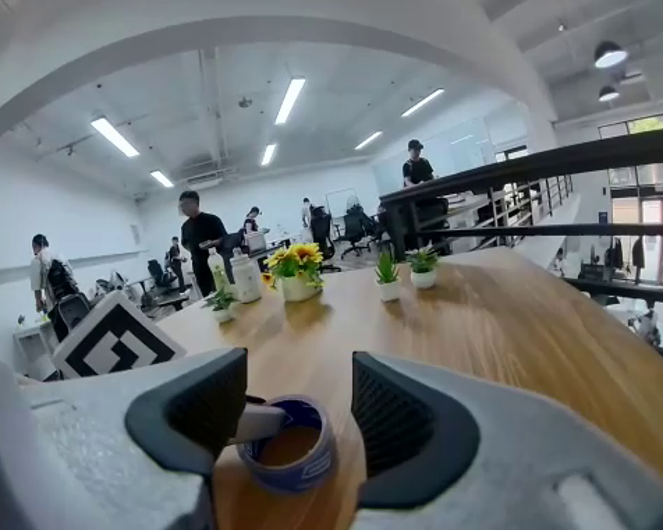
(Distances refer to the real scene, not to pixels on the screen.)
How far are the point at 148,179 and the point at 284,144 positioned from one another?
3.80 metres

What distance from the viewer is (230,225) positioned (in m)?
5.11

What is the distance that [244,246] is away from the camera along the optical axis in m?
1.46

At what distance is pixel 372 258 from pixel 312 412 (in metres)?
3.93

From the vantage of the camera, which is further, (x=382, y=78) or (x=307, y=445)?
(x=382, y=78)

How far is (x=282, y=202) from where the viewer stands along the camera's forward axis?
533.2 centimetres

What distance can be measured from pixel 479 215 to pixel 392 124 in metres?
4.36

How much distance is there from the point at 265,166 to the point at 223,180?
1.20 metres

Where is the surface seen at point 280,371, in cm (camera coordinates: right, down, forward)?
(-7.9, 17.5, 31.9)

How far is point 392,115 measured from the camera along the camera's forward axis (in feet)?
15.40

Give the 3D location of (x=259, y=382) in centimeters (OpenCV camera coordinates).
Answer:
(-10.8, 18.8, 29.9)

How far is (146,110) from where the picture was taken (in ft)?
6.58

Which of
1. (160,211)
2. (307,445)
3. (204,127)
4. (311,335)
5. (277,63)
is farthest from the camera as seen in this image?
(160,211)

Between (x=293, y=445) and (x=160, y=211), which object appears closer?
(x=293, y=445)

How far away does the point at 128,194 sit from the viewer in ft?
12.81

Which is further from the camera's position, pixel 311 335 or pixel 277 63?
pixel 277 63

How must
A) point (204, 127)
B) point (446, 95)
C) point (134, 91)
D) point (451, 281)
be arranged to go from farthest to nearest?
point (446, 95), point (204, 127), point (134, 91), point (451, 281)

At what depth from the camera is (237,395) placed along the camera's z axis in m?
0.08

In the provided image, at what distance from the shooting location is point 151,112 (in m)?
2.08

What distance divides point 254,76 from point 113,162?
11.190 feet

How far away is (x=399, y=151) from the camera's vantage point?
17.368 feet

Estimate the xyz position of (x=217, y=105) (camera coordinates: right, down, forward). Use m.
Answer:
(-1.879, -2.743, 2.713)

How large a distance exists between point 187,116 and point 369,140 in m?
4.81
